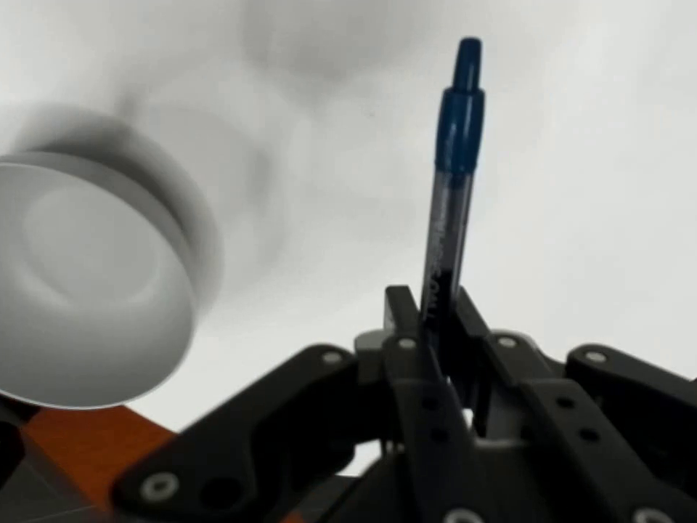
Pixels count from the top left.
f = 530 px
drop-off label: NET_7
Operator: Please report the distance between the lens and the blue pen seen at (459, 130).
Robot: ~136 millimetres
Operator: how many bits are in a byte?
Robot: eight
Operator: Guess how far the bowl seen at (76, 291) is from the lens.
Robot: ~371 millimetres
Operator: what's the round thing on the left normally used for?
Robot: holding food
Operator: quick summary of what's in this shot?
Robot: A black gripper is holding a pen over a white surface, with a pale bowl off to the left.
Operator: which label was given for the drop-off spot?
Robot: NET_7
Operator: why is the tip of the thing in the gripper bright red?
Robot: It isn't red, it's dark blue.
